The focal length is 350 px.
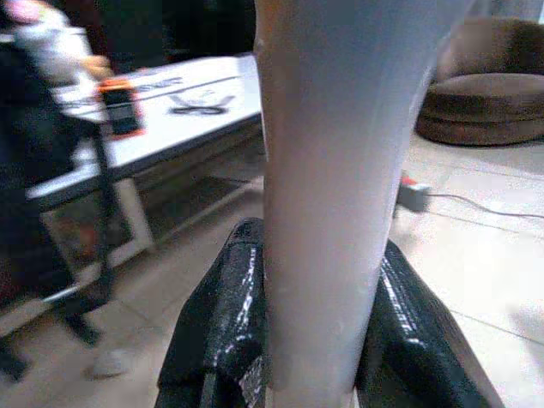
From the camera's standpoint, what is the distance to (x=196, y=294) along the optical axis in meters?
0.066

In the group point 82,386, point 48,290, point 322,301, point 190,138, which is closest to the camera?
point 322,301

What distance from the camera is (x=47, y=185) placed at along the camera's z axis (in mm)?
417

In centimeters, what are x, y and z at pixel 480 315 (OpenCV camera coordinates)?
(56.2, 30.2, 94.0)

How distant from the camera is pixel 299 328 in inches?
2.48

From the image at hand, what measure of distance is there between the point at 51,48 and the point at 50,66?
0.021 m

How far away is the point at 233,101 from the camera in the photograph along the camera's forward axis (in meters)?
0.706

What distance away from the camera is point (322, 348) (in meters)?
0.064

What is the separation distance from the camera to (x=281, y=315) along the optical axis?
63 millimetres

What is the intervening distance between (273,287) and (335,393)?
0.027 meters

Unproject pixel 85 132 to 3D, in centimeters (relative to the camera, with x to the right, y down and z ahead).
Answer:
(-23.9, -9.2, 44.8)

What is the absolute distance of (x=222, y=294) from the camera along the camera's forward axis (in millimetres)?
61

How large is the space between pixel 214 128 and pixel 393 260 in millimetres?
536

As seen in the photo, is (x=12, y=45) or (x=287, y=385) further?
(x=12, y=45)

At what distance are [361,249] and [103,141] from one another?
457mm

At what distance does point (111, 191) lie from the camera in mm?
452

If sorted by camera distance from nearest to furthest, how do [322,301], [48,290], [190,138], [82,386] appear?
[322,301]
[48,290]
[190,138]
[82,386]

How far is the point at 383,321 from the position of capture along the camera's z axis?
5.6cm

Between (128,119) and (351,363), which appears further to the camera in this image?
(128,119)

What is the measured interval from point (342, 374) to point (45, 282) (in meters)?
0.363

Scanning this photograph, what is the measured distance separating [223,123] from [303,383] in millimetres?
550

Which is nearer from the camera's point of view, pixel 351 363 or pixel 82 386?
pixel 351 363

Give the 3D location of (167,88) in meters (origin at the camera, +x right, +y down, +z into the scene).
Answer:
(-0.254, -0.280, 0.850)
